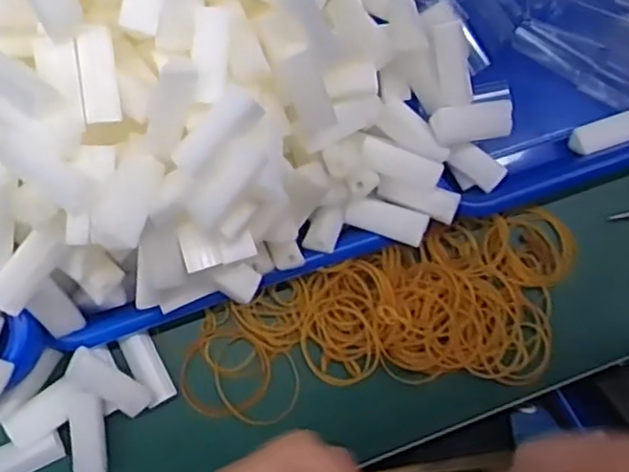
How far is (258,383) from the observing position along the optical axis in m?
0.405

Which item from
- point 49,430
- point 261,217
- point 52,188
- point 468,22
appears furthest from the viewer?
point 468,22

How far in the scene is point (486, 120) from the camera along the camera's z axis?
15.40 inches

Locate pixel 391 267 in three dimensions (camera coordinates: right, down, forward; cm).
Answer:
(4.5, 1.7, 41.3)

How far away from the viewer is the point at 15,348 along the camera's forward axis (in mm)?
348

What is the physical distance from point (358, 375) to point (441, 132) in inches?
5.85

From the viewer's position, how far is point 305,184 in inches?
13.98

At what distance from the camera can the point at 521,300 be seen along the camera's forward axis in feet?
1.392

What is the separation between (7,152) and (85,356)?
124mm

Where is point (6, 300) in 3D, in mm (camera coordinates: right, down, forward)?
(-149, 31, 329)

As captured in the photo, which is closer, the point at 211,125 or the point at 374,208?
the point at 211,125

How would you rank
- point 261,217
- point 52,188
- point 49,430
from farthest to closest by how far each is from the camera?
point 49,430 → point 261,217 → point 52,188

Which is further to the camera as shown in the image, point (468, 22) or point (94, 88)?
point (468, 22)

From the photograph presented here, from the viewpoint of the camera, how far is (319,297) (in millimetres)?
414

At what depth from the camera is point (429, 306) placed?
407mm

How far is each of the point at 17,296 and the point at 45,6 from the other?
140 mm

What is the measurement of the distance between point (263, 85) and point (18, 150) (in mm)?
117

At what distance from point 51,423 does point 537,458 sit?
26.5 centimetres

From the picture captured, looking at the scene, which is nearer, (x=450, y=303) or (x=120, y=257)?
(x=120, y=257)

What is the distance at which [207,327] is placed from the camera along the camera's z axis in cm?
40.9

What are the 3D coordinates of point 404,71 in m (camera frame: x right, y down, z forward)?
(0.053, -0.098, 0.397)

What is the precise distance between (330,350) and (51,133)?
8.08 inches

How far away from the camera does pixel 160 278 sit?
34.7cm
